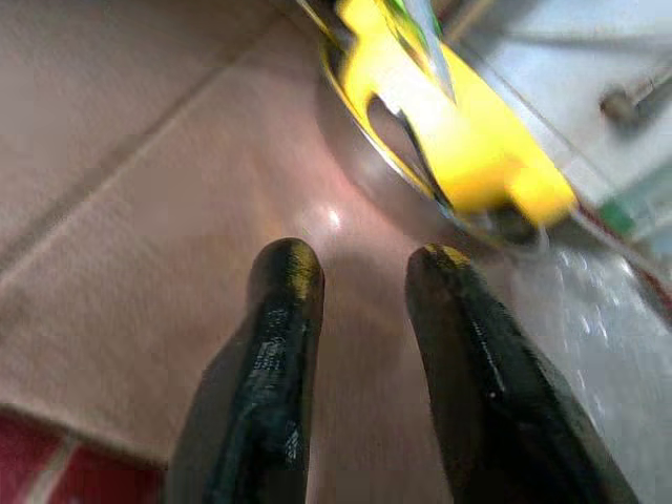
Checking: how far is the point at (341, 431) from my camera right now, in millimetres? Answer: Maybe 112 mm.
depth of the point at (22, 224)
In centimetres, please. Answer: It's about 9.4 cm away.
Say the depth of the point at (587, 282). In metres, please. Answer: It's 0.205 m away.
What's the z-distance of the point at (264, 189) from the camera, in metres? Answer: About 0.155 m.
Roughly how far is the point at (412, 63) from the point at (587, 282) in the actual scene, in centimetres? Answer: 13.5 cm
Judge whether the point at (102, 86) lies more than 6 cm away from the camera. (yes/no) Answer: Yes
